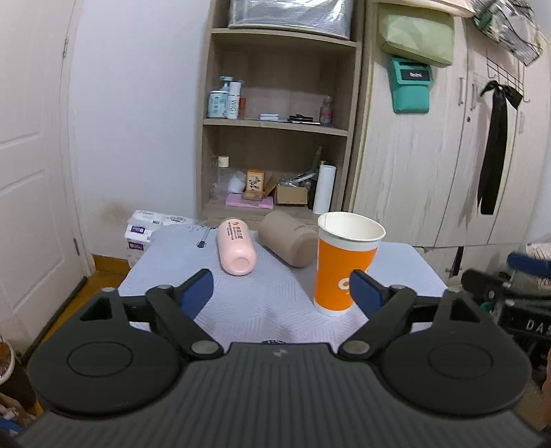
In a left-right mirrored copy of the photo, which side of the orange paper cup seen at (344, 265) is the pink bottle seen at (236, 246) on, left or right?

Right

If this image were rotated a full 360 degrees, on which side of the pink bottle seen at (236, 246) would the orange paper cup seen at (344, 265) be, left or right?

Right

